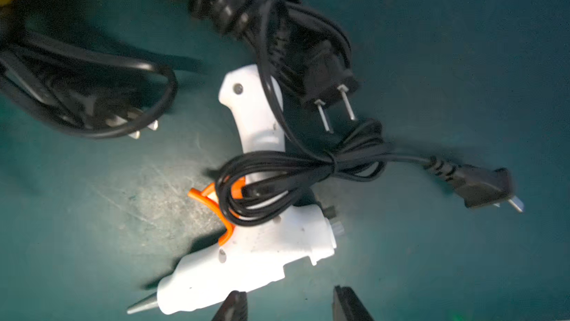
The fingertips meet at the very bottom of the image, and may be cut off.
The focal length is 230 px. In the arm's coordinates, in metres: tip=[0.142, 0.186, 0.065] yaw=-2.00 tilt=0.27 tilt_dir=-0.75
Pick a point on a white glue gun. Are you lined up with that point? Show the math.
White glue gun: at (242, 263)
Spot straight below the gripper: (289, 265)
Gap right in the image ≈ -0.025 m
Gap up in the image ≈ 0.001 m
Image right, in the arm's axes = (cos(yaw), sin(yaw)) = (cos(-2.00), sin(-2.00)) = (-0.416, -0.909)
Image up, in the arm's axes = (-sin(yaw), cos(yaw)) = (0.909, -0.416)
Move = gap right × image right + gap up × image up = -0.025 × (-0.416, -0.909) + 0.001 × (0.909, -0.416) = (0.011, 0.022) m
Target = tip + move = (0.142, 0.186) + (0.011, 0.022) = (0.153, 0.208) m
Distance to move = √(0.011² + 0.022²) = 0.025 m
Lined up (within 0.02 m)? 0.025 ≥ 0.02, so no
